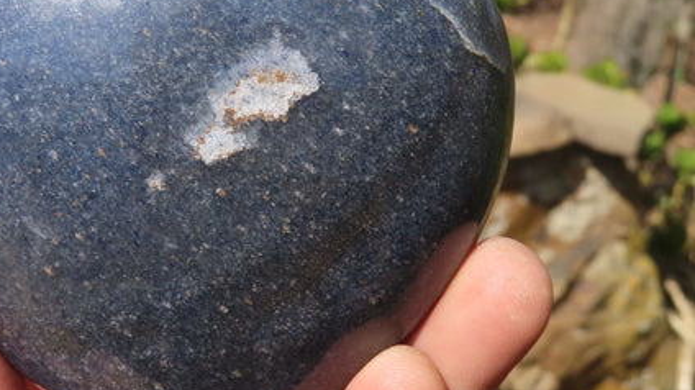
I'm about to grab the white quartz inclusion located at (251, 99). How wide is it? 1.2 centimetres.
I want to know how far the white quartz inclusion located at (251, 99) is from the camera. 22.8 centimetres.
